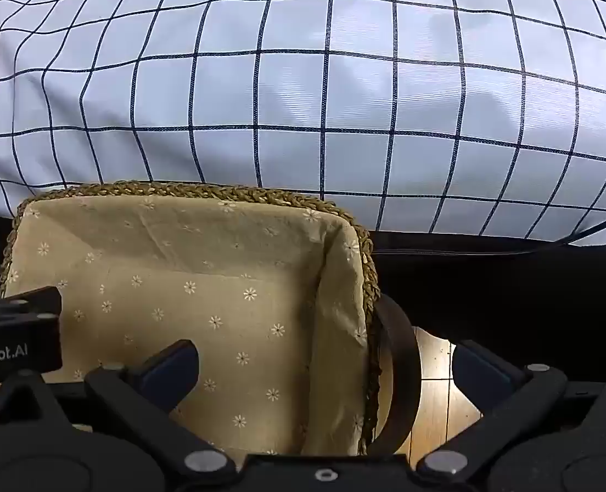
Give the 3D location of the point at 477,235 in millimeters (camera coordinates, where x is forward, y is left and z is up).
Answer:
(252, -114, 7)

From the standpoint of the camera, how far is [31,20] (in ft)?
0.715

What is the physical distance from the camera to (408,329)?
0.178 meters

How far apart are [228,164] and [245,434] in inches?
7.34

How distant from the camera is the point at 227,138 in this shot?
20.8 centimetres

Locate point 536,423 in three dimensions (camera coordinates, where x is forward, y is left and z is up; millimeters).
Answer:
(59, -41, -32)

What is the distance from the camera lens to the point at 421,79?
0.187 m

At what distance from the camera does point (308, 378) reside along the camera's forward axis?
0.277 metres

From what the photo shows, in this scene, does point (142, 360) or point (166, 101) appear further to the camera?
point (142, 360)

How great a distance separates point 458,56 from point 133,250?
0.817 feet

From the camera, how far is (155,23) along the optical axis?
0.204m

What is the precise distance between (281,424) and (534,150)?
240 mm

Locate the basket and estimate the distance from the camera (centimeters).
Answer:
(191,195), 22.2 centimeters

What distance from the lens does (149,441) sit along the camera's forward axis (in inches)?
2.34

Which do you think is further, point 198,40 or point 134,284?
point 134,284

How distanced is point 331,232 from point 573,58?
0.575ft

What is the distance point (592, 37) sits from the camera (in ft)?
0.583

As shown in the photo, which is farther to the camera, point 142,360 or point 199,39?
point 142,360
